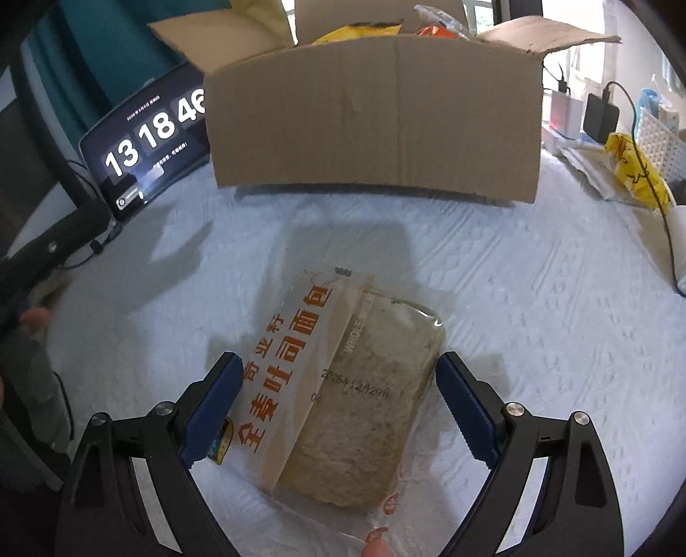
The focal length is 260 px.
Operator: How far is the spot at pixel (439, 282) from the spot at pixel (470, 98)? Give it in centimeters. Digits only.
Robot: 12.6
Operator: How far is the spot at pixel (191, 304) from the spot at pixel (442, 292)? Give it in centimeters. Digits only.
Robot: 17.9
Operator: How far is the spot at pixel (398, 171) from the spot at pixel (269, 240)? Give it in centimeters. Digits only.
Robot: 11.2
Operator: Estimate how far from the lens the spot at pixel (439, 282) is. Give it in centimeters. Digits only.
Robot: 15.6
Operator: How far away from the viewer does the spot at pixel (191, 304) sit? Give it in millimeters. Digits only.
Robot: 180
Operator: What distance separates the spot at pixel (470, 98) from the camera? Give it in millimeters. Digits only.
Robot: 127
